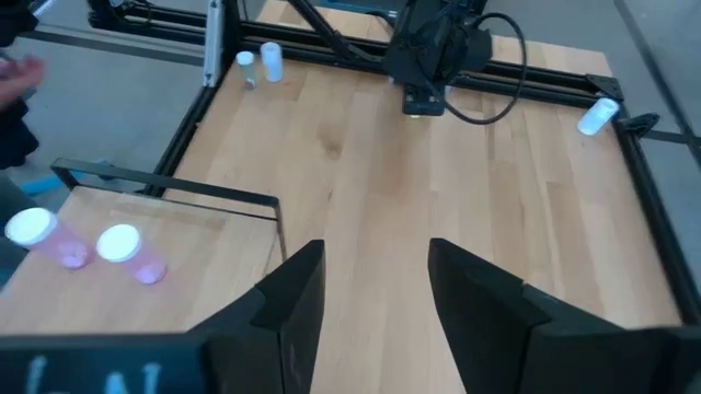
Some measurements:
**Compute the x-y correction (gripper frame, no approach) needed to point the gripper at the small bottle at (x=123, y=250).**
Left: 168 millimetres, down: 67 millimetres.

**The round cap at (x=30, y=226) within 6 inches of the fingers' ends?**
No.

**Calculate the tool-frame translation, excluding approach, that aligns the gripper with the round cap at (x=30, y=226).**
Left: 237 millimetres, down: 53 millimetres.

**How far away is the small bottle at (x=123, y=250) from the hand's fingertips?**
215 millimetres.

